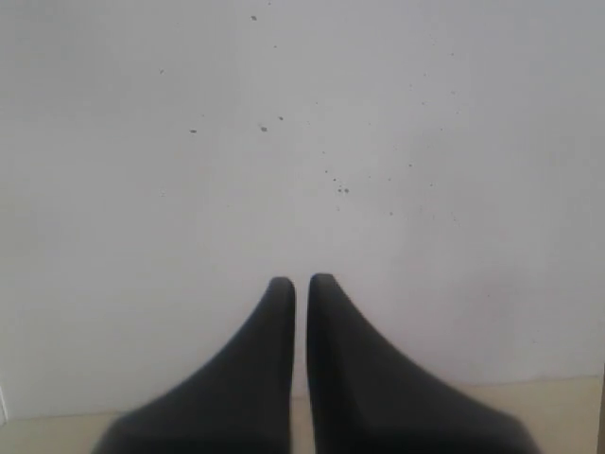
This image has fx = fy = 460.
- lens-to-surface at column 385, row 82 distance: 62.1 cm
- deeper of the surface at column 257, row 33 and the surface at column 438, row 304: The surface at column 438, row 304
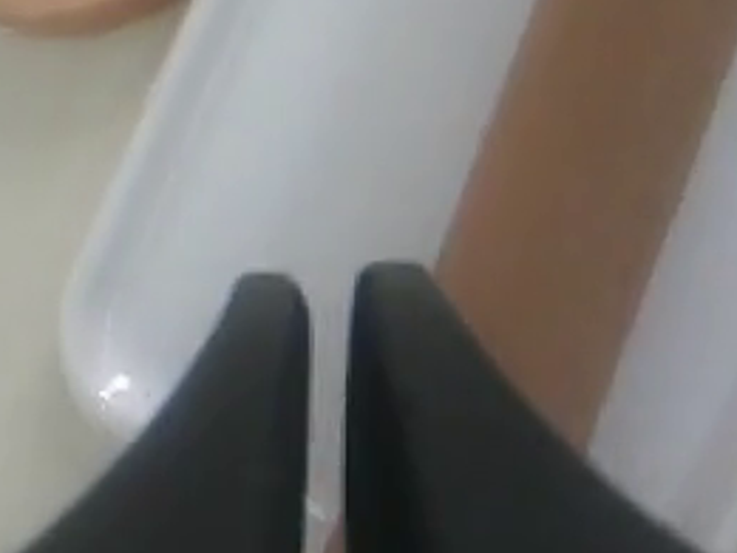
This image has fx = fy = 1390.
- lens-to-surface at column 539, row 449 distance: 8.9 cm
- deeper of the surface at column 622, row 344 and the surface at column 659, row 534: The surface at column 622, row 344
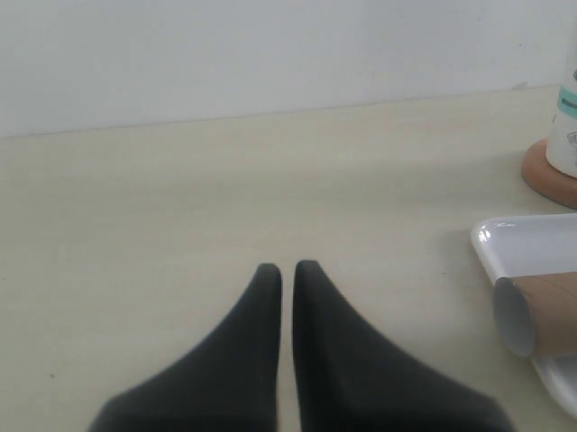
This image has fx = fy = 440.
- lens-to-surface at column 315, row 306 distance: 9.0 cm
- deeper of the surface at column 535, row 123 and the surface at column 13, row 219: The surface at column 535, row 123
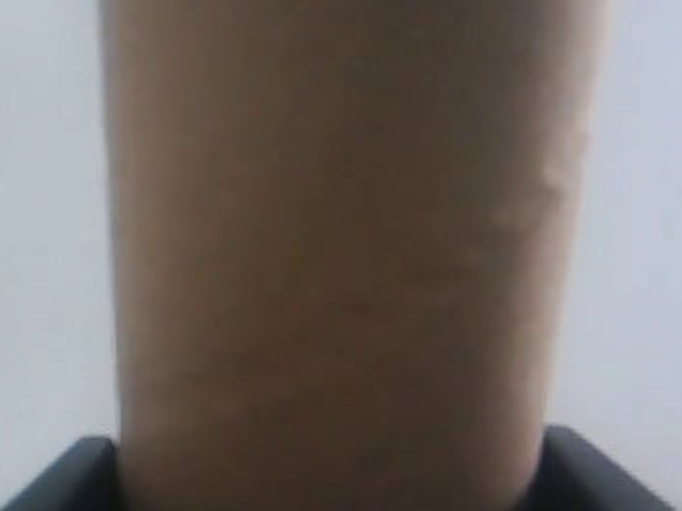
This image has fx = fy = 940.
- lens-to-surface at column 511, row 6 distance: 8.7 cm
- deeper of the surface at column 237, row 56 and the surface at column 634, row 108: The surface at column 634, row 108
